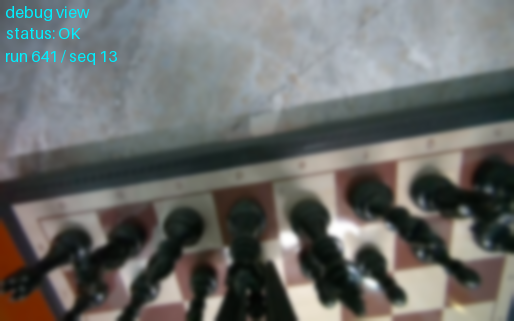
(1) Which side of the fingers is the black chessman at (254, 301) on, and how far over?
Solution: 0.1 cm right
